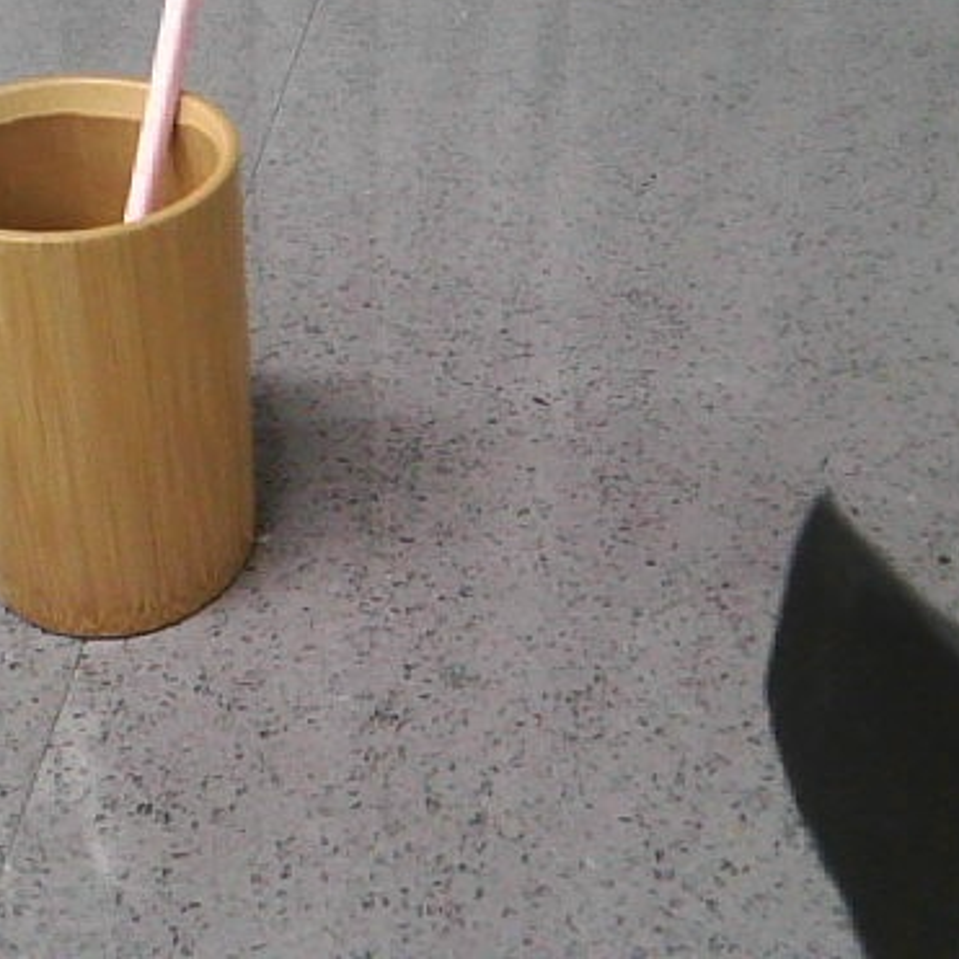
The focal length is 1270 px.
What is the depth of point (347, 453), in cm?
40.7
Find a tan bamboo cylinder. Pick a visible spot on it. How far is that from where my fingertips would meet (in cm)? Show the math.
Where the fingertips would meet: at (352, 658), depth ≈ 11.7 cm
Tan bamboo cylinder: at (89, 337), depth ≈ 28.7 cm
Forward = object depth − fingertip depth = 28.7 − 11.7 = 17.0 cm
Right of the fingertips ≈ -5.5 cm
Down from the fingertips ≈ -2.6 cm
Total distance = √(forward² + right² + down²) = √(17.0² + (-5.5)² + (-2.6)²) = 18.1 cm
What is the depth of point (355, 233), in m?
0.512
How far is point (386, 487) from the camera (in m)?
0.395
